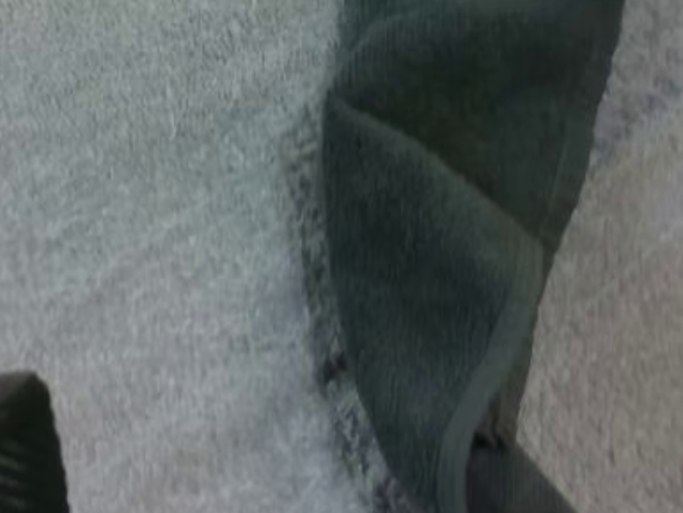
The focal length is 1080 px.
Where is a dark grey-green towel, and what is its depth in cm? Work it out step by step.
Pixel: (462, 102)
Edge pixels: (323, 164), (581, 181)
Apparent size = √((581 − 323)² + (181 − 164)²) = 259 px
Real size ≈ 9.1 cm
Depth = focal length × real size / apparent size = 1080 × 9.1 / 259 = 37.9 cm
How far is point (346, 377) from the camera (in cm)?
35.0
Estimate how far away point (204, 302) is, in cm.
35.2
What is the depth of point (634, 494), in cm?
34.8
